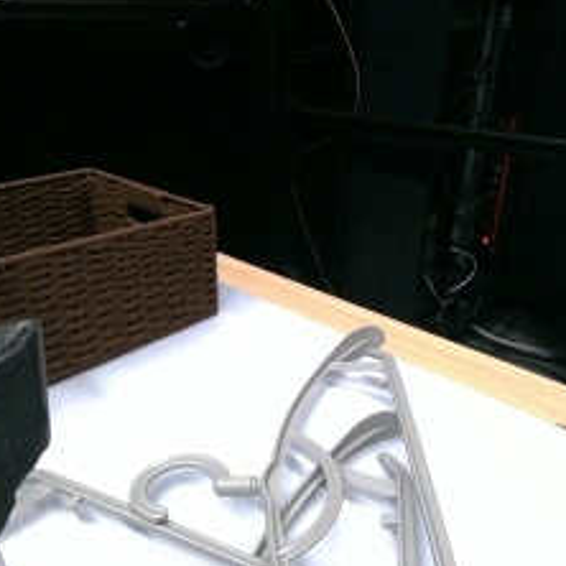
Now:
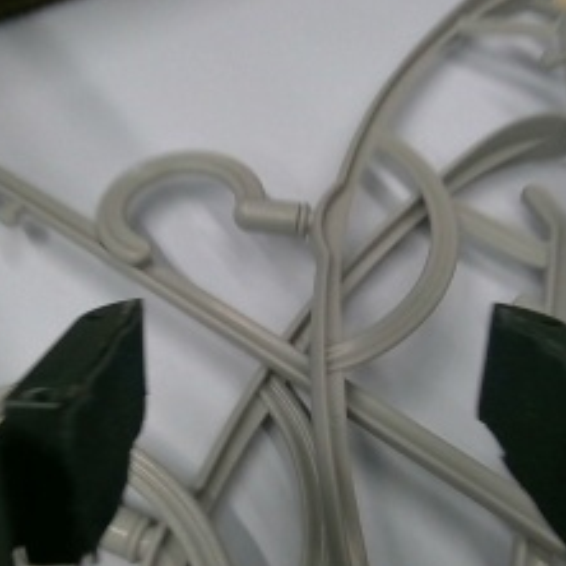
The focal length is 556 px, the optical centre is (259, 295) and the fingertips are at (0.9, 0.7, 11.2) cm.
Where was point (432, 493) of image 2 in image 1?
out of view
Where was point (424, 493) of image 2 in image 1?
out of view
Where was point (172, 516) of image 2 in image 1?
out of view
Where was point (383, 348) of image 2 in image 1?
[308, 546]
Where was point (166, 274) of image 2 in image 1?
[177, 526]
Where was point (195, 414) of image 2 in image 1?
out of view
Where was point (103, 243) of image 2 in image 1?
[135, 512]
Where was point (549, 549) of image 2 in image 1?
out of view
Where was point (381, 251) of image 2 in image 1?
[301, 500]
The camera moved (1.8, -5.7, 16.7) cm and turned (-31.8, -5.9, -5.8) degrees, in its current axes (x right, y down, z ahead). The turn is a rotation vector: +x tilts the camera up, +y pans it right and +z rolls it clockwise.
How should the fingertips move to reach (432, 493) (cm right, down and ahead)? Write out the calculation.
Same point in image 1: out of view, so can't triangulate
Estimated depth ≈ 17.4 cm
Right of the camera = (x - centre x) × depth / focal length = (432 - 259) × 17.4 / 556 = 5.4 cm
Down from the camera = (y - centre y) × depth / focal length = (493 - 295) × 17.4 / 556 = 6.2 cm
From the fingertips = (right, down, depth) - fingertips = (5.4, 6.2, 17.4) - (0.9, 0.7, 11.2) = (4.5, 5.5, 6.2) cm
Between the fingers? no
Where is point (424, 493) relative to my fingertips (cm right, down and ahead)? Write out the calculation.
Same point in image 1: out of view, so can't triangulate
Estimated depth ≈ 17.4 cm
Right of the camera = (x - centre x) × depth / focal length = (424 - 259) × 17.4 / 556 = 5.2 cm
Down from the camera = (y - centre y) × depth / focal length = (493 - 295) × 17.4 / 556 = 6.2 cm
From the fingertips = (right, down, depth) - fingertips = (5.2, 6.2, 17.4) - (0.9, 0.7, 11.2) = (4.3, 5.5, 6.2) cm
Between the fingers? no
